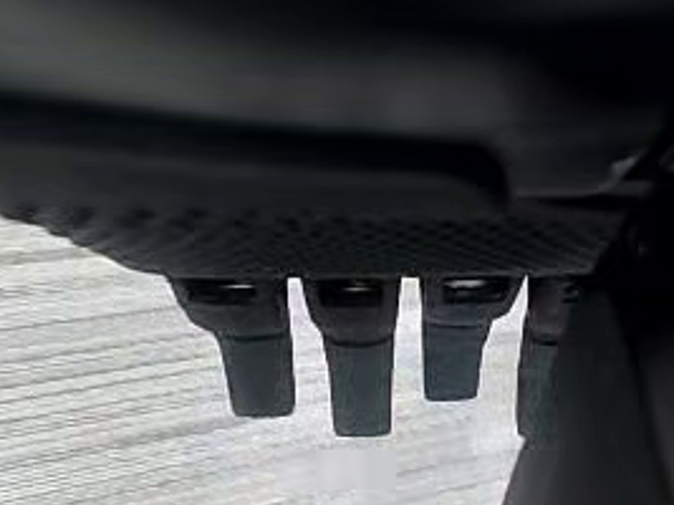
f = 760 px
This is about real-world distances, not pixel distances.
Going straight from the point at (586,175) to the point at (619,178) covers 3 mm.
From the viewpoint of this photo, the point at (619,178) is 62 mm away.
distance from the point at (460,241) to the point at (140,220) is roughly 31 mm
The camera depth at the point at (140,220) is 78 mm.
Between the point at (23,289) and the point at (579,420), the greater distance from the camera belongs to the point at (23,289).
